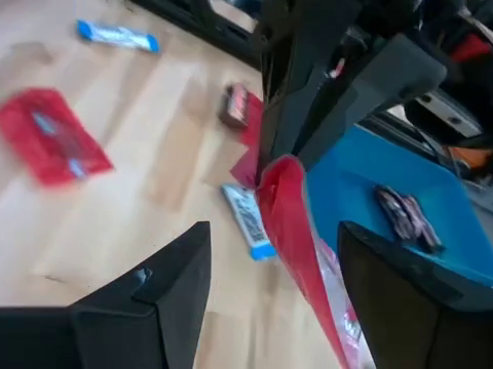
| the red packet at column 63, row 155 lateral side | left |
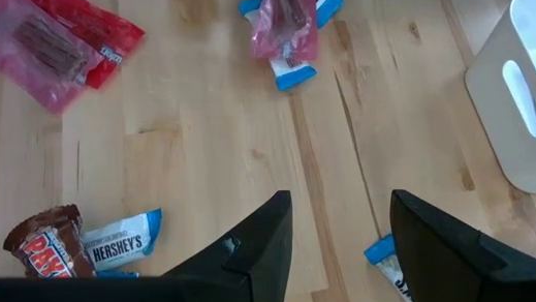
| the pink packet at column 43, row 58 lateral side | left |
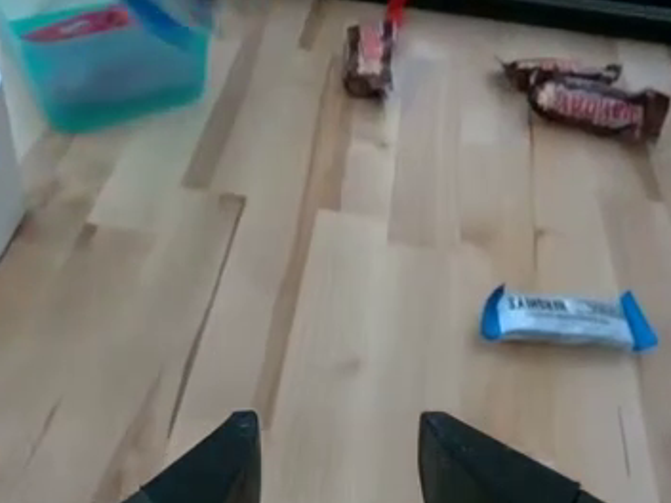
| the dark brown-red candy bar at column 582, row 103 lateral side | right |
